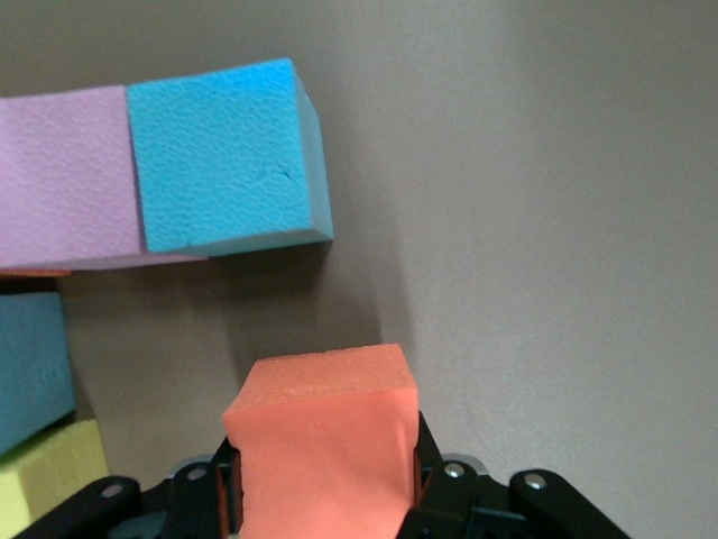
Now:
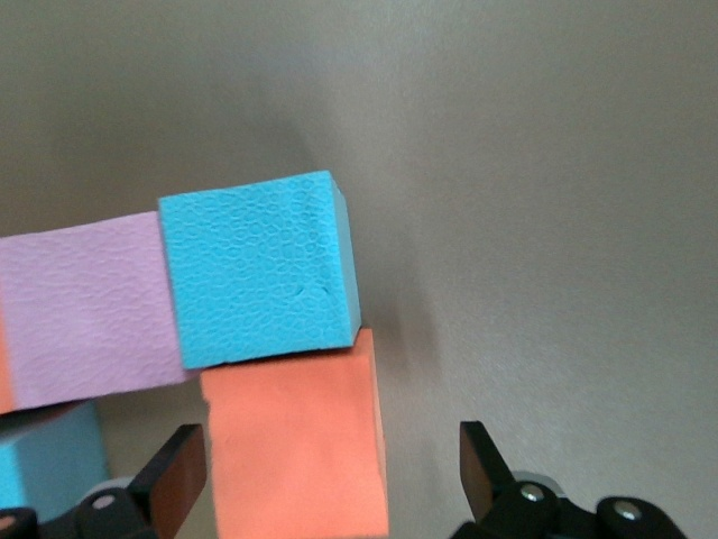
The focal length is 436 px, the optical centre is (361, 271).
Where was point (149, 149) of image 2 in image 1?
[134, 56]
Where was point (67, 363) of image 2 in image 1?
[28, 227]
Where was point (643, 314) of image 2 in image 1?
[602, 253]
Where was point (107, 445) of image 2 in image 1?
[71, 340]
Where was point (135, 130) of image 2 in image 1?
[121, 36]
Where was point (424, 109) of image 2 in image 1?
[404, 36]
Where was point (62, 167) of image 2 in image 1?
[46, 66]
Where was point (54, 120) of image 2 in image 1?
[41, 19]
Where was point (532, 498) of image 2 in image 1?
on the gripper
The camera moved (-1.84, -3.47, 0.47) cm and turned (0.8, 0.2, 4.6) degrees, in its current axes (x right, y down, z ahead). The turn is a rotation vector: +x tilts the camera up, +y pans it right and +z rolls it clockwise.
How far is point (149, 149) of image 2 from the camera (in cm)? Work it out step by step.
Match in image 1: (134, 56)
Lens distortion: small
Corrected for the turn = (134, 56) rotated by (-0.8, -0.2, -4.6) degrees = (117, 82)
Parallax in y = 82 − 149 = -67 px
Pixels from centre = 82 − 271 = -189 px
Depth = (focal length × move down − pixels from centre × move ahead) / parallax = (436 × (-3.47) − (-189) × 0.47) / (-67) = (-1512.92 − (-88.83)) / (-67) = -1424.09 / (-67) = 21.3 cm
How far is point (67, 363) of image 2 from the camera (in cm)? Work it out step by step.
Match in image 1: (28, 227)
Lens distortion: small
Corrected for the turn = (28, 227) rotated by (-0.8, -0.2, -4.6) degrees = (24, 260)
Parallax in y = 260 − 363 = -103 px
Pixels from centre = 260 − 271 = -11 px
Depth = (focal length × move down − pixels from centre × move ahead) / parallax = (436 × (-3.47) − (-11) × 0.47) / (-103) = (-1512.92 − (-5.17)) / (-103) = -1507.75 / (-103) = 14.6 cm
